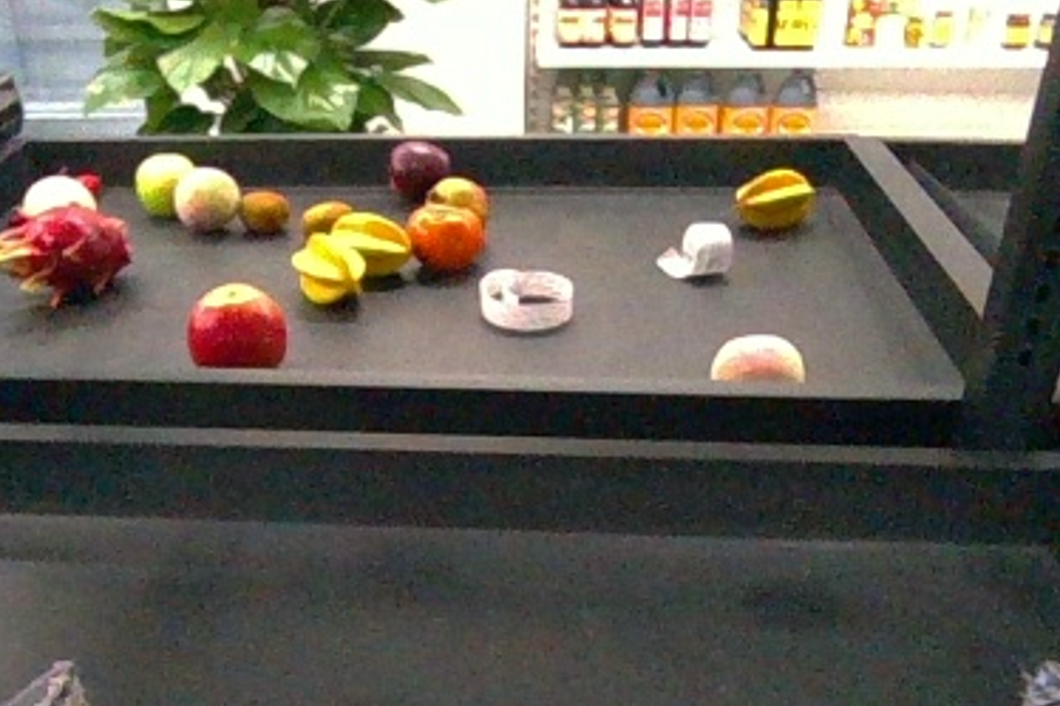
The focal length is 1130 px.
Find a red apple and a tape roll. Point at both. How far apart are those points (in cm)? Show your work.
Red apple: at (242, 324), depth ≈ 103.0 cm
Tape roll: at (525, 299), depth ≈ 116.0 cm
Offset across the image ≈ 27.1 cm
Depth offset = 116.0 − 103.0 = 13.0 cm
Total distance = √(offset across the image² + depth offset²) = √(27.1² + 13.0²) = 30.1 cm
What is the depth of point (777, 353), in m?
0.981
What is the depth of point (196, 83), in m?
2.163
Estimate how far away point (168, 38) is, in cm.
222.5
